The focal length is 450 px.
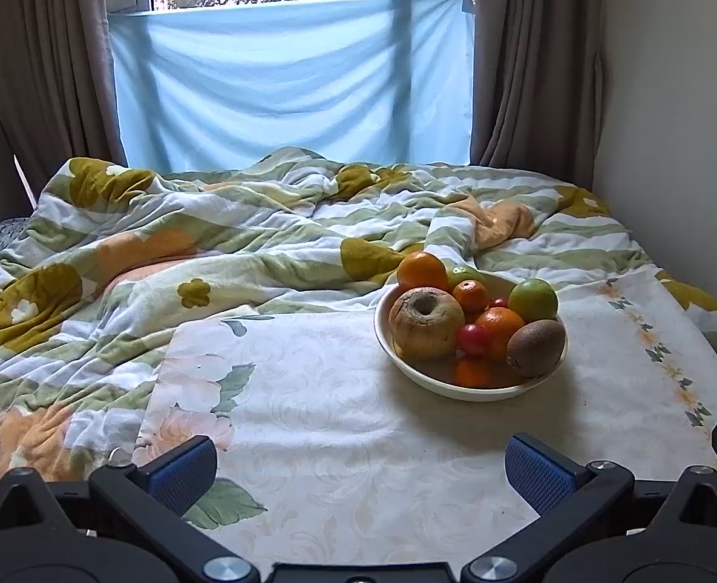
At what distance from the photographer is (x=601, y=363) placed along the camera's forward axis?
0.429 m

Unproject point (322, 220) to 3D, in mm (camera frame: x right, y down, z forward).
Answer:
(-89, -180, 1123)

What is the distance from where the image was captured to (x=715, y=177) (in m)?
0.816

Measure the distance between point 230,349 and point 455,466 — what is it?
26.0 cm

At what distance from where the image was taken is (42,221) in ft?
3.050

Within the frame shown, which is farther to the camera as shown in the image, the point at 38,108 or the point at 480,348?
the point at 38,108

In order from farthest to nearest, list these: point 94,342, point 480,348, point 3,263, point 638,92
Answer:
point 638,92 → point 3,263 → point 94,342 → point 480,348

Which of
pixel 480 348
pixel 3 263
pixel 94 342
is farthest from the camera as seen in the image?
pixel 3 263

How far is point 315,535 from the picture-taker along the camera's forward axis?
292 mm

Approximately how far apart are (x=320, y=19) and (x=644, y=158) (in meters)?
1.119

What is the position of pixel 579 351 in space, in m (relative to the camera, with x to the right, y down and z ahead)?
(0.240, 0.061, 0.445)

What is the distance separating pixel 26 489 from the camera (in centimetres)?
7.0

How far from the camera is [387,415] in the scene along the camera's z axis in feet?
1.264

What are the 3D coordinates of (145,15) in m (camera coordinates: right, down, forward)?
(-0.730, -0.981, 1.228)

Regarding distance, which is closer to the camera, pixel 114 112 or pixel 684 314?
pixel 684 314

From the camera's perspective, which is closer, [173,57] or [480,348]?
[480,348]

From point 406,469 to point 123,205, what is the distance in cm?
95.8

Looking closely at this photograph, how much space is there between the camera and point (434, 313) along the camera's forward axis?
40.4cm

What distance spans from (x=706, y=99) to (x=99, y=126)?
178.5cm

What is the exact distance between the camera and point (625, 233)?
3.262 ft

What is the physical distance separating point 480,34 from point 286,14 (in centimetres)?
64.2

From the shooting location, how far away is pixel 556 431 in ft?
1.185

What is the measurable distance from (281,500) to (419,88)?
59.44 inches
